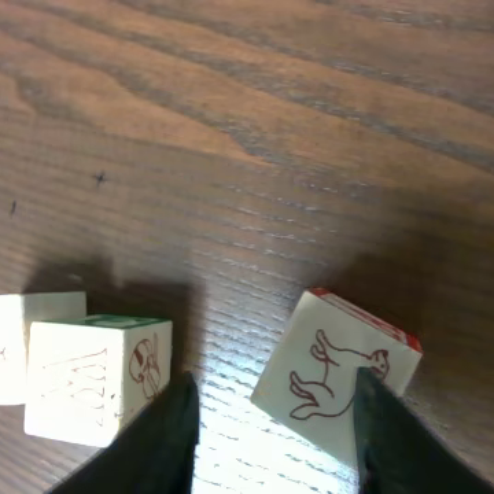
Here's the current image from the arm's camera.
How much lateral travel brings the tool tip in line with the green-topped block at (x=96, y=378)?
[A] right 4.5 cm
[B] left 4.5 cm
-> B
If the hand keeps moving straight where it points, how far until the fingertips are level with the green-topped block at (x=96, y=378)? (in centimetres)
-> 1.9 cm
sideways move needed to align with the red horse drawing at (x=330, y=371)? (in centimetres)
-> Right 1.5 cm
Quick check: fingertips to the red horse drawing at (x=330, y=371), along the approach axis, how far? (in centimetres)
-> 1.2 cm
